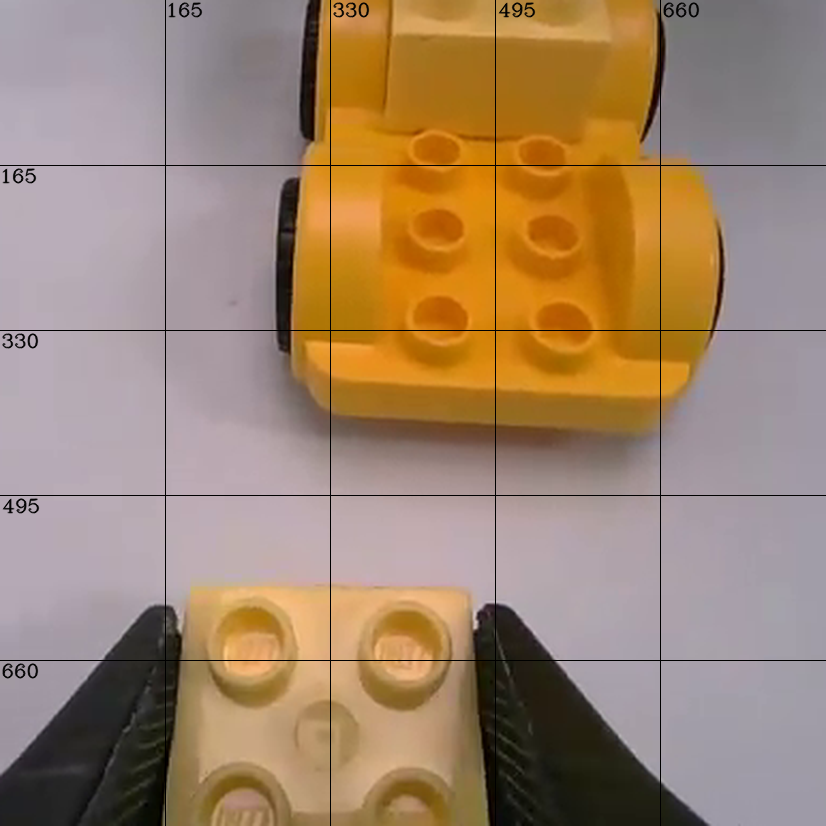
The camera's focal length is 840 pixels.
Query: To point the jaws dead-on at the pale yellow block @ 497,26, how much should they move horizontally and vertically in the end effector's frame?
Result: right by 2.7cm, then up by 6.2cm
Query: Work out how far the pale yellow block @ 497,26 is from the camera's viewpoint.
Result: 12.2cm
